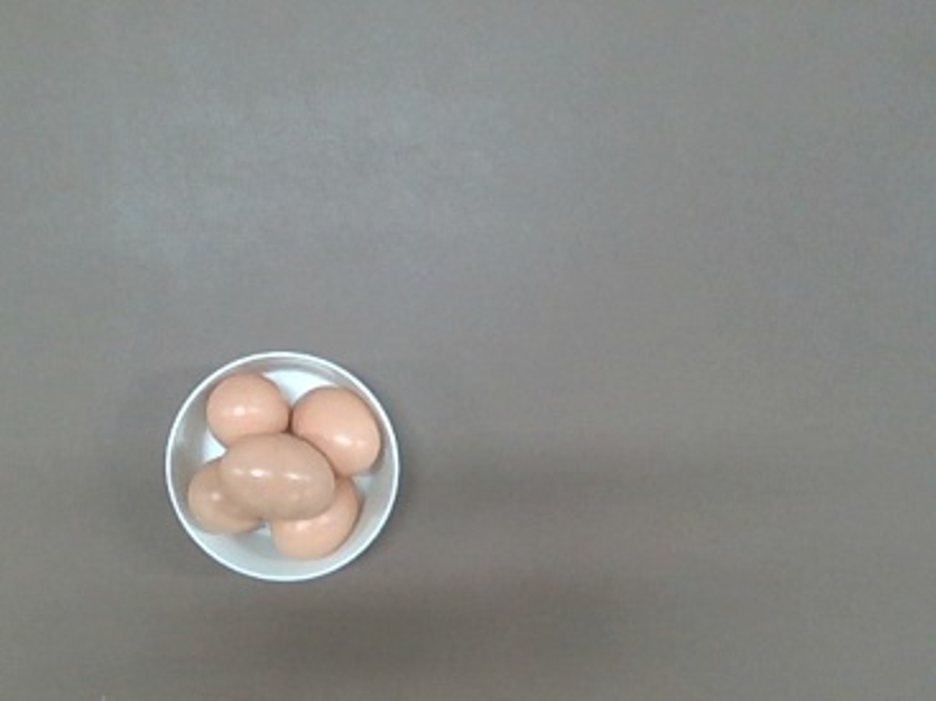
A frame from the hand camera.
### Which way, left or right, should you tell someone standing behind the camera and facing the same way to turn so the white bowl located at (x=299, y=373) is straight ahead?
left

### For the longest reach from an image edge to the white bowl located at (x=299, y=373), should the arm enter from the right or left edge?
right

